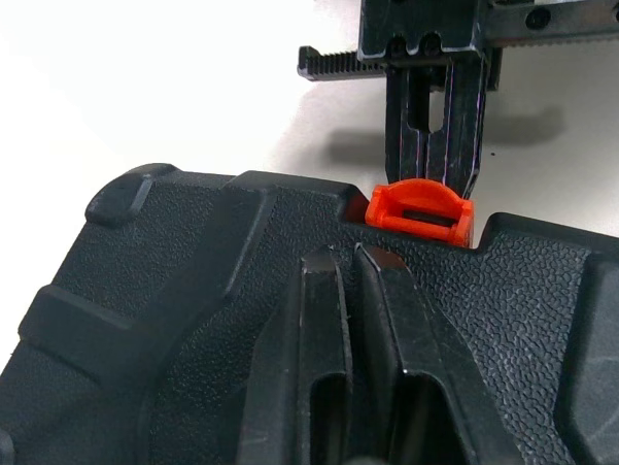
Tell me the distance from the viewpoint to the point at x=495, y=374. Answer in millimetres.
86 millimeters

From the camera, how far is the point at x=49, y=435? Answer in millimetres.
118 millimeters

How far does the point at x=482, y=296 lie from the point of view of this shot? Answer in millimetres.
93 millimeters

